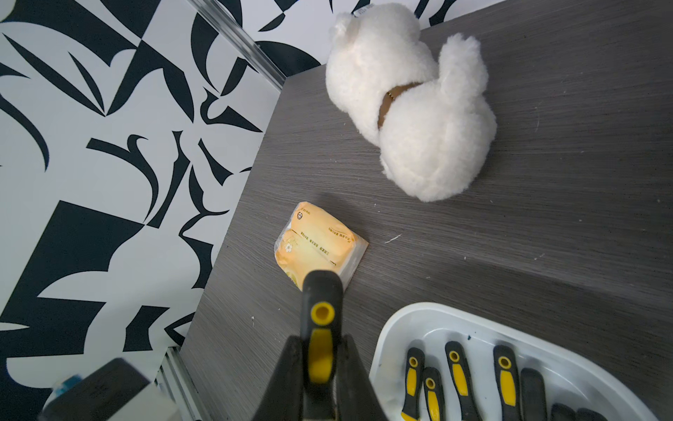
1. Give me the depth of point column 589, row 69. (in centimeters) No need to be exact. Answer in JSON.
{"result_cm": 23}
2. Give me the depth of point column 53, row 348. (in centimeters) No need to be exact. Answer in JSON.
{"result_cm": 44}
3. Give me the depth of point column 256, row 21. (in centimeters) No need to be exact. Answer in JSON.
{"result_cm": 55}
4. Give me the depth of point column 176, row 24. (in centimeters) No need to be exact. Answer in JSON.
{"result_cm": 52}
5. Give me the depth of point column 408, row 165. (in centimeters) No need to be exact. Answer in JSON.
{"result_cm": 23}
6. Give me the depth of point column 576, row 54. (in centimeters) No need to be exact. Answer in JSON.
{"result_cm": 24}
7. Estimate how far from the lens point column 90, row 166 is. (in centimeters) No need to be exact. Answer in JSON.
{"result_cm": 45}
